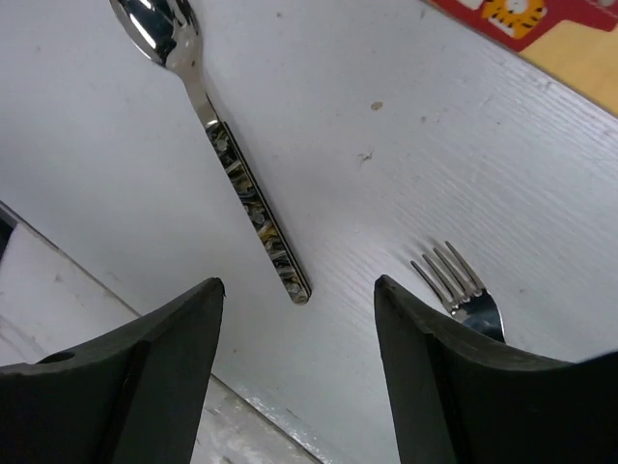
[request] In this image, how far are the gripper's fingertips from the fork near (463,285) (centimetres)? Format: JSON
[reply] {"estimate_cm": 10.4}
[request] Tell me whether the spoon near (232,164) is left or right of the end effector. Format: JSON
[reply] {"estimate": "left"}
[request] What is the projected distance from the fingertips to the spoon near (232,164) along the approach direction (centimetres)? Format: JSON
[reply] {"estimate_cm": 8.5}
